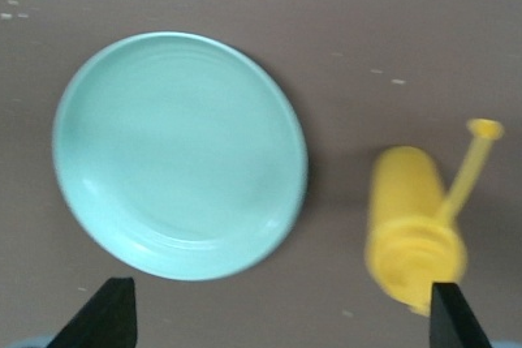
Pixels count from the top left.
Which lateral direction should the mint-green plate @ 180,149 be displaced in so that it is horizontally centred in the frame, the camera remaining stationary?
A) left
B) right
B
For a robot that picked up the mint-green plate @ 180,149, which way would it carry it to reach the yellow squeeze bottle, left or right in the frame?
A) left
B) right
B
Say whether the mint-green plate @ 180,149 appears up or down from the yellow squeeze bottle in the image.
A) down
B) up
B
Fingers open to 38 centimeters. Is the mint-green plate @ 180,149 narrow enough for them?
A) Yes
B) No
A
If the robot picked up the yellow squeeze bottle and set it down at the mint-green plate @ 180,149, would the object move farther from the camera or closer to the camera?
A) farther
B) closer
A
